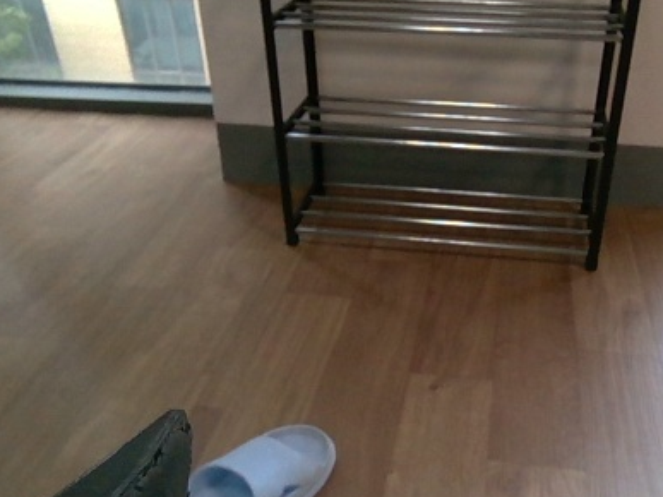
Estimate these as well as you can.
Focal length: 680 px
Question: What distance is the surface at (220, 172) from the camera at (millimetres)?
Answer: 1447mm

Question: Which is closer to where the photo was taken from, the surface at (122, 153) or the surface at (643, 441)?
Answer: The surface at (643, 441)

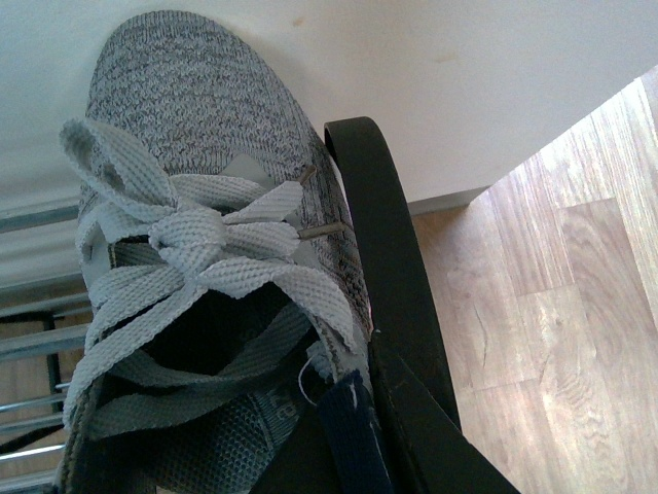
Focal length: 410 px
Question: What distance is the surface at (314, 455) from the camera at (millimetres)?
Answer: 62mm

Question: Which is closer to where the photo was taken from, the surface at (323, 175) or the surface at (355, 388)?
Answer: The surface at (355, 388)

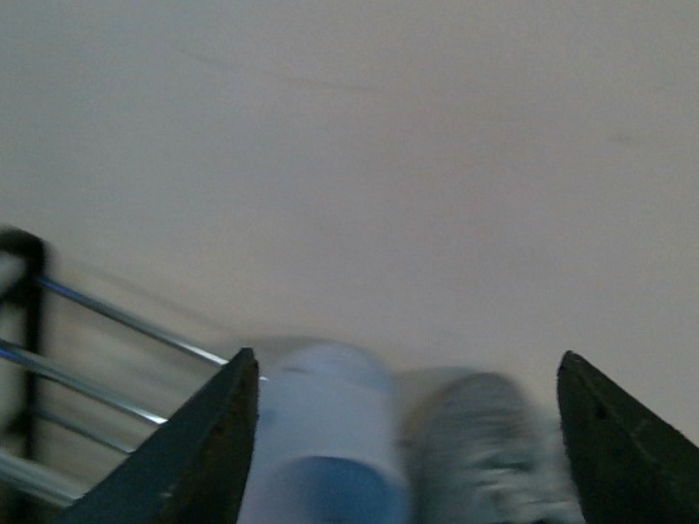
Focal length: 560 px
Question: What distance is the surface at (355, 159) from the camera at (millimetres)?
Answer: 324mm

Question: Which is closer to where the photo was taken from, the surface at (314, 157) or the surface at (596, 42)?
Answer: The surface at (596, 42)

